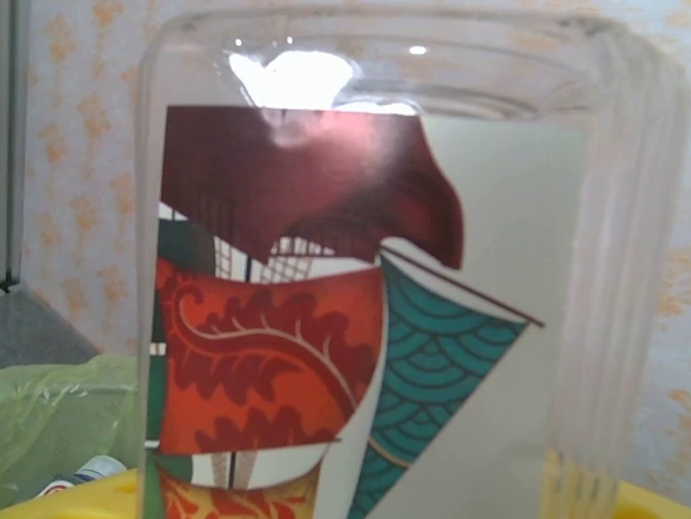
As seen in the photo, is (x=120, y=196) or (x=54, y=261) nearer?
(x=120, y=196)

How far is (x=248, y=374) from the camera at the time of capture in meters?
0.053

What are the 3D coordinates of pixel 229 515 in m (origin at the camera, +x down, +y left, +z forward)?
(0.026, 0.012, 0.054)

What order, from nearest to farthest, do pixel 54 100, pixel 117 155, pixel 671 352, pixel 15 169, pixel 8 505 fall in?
pixel 8 505 → pixel 671 352 → pixel 117 155 → pixel 54 100 → pixel 15 169

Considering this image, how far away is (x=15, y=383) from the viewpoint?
0.887ft

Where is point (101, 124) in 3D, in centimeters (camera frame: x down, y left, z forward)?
(-15.1, 27.4, 60.6)

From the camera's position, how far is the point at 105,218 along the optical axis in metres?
0.641

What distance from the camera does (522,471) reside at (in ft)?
0.179

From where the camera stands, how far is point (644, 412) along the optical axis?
36.1 centimetres

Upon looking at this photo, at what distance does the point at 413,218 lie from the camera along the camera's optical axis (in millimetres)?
53

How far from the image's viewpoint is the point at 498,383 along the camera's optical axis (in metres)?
0.054

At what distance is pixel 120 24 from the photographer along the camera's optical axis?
551 mm

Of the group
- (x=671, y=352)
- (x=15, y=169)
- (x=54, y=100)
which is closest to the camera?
(x=671, y=352)

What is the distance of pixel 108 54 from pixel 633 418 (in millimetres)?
593

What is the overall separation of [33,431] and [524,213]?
0.297m

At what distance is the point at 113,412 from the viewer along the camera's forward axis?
29.1cm

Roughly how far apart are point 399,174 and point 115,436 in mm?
298

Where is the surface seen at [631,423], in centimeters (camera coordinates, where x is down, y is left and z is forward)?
(11.3, -19.7, 36.7)

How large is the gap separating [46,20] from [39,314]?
0.367 meters

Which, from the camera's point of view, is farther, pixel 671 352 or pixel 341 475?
pixel 671 352

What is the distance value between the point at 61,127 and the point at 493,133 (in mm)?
708

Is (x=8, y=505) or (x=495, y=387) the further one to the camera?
(x=8, y=505)

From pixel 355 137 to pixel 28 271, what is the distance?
33.51 inches
